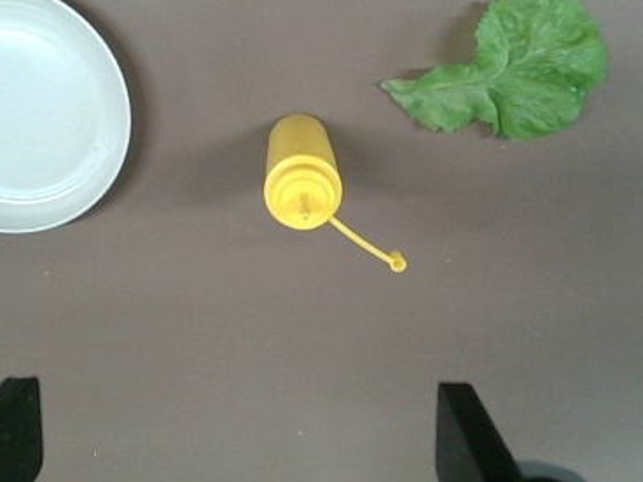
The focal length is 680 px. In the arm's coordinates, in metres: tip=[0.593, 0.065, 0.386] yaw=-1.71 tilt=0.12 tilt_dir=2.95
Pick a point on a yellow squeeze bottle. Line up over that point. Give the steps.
Yellow squeeze bottle: at (303, 173)
Spot straight below the gripper: (273, 113)
Error right in the image ≈ 0.021 m
Error up in the image ≈ -0.010 m
Image right, in the arm's axes = (cos(yaw), sin(yaw)) = (cos(-1.71), sin(-1.71)) = (-0.139, -0.990)
Image up, in the arm's axes = (-sin(yaw), cos(yaw)) = (0.990, -0.139)
Move = error right * image right + error up * image up = 0.021 * (-0.139, -0.990) + (-0.010) * (0.990, -0.139) = (-0.013, -0.019) m
Goal = tip + move = (0.593, 0.065) + (-0.013, -0.019) = (0.580, 0.046) m
Length of the move = sqrt((-0.013)^2 + (-0.019)^2) = 0.023 m
Lined up already (within 0.02 m)? 0.023 >= 0.02, so no
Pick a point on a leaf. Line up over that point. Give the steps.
Leaf: at (532, 77)
Spot straight below the gripper: (273, 113)
Error right in the image ≈ 0.201 m
Error up in the image ≈ 0.028 m
Image right, in the arm's axes = (cos(yaw), sin(yaw)) = (cos(-1.71), sin(-1.71)) = (-0.139, -0.990)
Image up, in the arm's axes = (-sin(yaw), cos(yaw)) = (0.990, -0.139)
Move = error right * image right + error up * image up = 0.201 * (-0.139, -0.990) + 0.028 * (0.990, -0.139) = (0.000, -0.203) m
Goal = tip + move = (0.593, 0.065) + (0.000, -0.203) = (0.593, -0.138) m
Length of the move = sqrt(0.000^2 + (-0.203)^2) = 0.203 m
Lined up already (within 0.02 m)? 0.203 >= 0.02, so no
